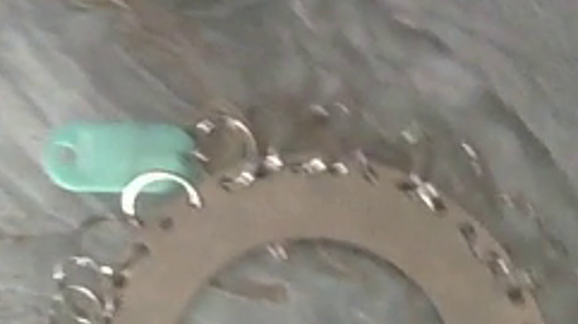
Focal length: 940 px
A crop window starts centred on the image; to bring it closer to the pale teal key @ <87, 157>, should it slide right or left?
Left

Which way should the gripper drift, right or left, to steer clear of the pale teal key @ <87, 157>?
Right

